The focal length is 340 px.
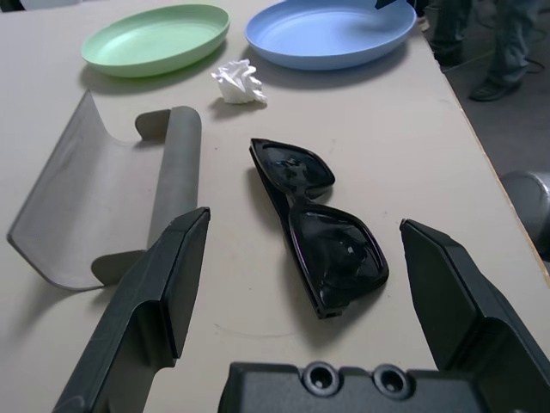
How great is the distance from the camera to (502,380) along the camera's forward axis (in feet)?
0.245

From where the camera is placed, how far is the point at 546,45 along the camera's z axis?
182.7cm

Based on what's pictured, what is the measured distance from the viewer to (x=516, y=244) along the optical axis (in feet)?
0.638

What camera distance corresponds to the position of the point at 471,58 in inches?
74.65

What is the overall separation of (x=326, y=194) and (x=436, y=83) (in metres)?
0.188

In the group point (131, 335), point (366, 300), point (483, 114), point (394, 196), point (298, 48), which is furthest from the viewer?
point (483, 114)

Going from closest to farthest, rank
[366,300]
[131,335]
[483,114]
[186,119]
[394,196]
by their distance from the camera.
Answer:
[131,335], [366,300], [394,196], [186,119], [483,114]

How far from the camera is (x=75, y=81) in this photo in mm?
426

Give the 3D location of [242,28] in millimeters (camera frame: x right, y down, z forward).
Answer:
(-46, -261, 488)

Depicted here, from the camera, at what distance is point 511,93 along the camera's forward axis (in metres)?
1.638

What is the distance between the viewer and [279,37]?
44.6 centimetres

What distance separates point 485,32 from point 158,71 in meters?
2.392

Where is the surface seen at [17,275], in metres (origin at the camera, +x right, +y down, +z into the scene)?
(-0.169, 0.045, 0.221)

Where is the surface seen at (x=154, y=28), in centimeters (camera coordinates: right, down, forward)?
(-17.9, -26.8, 50.1)

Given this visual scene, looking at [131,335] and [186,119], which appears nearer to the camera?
[131,335]

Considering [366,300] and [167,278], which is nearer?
[167,278]

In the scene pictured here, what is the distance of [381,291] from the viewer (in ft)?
0.607

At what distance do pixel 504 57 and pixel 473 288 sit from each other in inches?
72.55

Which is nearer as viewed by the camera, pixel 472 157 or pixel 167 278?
pixel 167 278

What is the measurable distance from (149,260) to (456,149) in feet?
0.821

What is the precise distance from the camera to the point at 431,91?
0.319 m

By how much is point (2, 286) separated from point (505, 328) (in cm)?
26.9

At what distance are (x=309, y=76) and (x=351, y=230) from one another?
0.749 feet
